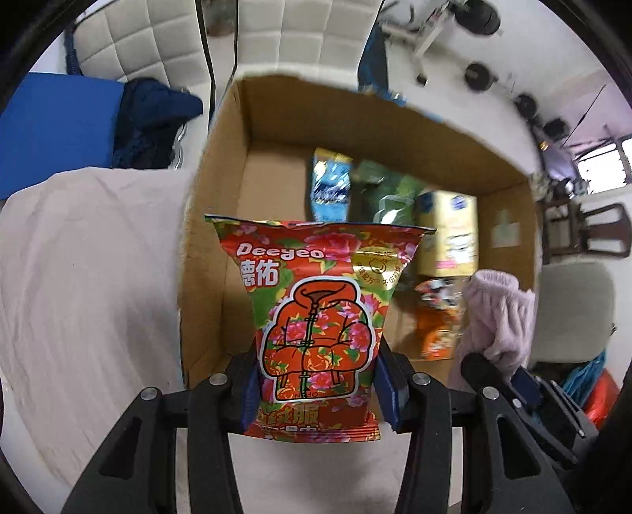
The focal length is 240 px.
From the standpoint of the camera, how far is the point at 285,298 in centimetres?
9.1

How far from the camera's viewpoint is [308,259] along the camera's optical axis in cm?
9.3

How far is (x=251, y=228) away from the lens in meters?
0.090

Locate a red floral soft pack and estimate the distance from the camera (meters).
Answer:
(316, 316), 0.091 meters

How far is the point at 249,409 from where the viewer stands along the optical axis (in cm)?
7.1

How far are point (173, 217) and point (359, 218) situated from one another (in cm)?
19.3

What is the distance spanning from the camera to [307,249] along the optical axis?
93mm

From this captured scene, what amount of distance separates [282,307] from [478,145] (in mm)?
234

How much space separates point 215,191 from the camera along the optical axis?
16.3 centimetres

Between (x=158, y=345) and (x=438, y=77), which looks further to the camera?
(x=438, y=77)

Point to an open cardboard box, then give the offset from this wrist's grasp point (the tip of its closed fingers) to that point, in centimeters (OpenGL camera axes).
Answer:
(221, 166), offset (-7.6, 11.1, -3.3)

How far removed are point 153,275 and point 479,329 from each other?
28.7 centimetres

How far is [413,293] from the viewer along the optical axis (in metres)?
0.269

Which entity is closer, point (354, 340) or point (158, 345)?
point (354, 340)

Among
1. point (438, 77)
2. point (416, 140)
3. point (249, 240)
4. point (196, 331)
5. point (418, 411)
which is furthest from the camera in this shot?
point (438, 77)

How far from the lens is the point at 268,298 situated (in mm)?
91

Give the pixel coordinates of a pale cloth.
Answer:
(87, 277)

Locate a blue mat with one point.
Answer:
(55, 123)

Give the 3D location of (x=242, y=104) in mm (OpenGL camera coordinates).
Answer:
(-66, 135, -163)

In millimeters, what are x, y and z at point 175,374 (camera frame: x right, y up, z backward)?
(-158, -118, -208)

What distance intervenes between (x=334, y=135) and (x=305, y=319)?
0.187 metres
